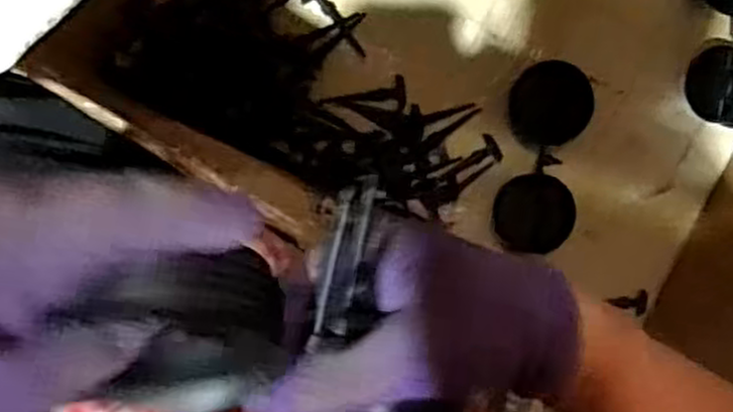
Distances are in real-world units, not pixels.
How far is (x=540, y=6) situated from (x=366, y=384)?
530mm

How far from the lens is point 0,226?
0.710 ft

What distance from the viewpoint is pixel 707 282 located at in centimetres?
66.1

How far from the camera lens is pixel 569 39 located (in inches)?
28.08

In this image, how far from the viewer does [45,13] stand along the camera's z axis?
24.9 cm

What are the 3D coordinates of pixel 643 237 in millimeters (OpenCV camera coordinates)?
(268, 30, 729)

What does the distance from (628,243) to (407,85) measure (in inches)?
10.15

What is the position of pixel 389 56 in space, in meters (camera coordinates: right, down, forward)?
(0.024, -0.135, 0.715)

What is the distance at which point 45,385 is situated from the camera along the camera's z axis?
0.767ft

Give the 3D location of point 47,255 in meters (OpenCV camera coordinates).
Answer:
(-0.082, 0.013, 0.219)

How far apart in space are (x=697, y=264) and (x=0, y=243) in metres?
0.62

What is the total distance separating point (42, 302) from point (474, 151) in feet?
1.79

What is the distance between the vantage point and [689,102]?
2.343 feet

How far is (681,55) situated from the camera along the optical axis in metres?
0.71

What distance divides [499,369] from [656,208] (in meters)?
0.50

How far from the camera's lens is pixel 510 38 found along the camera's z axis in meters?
0.72

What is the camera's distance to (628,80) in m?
0.71
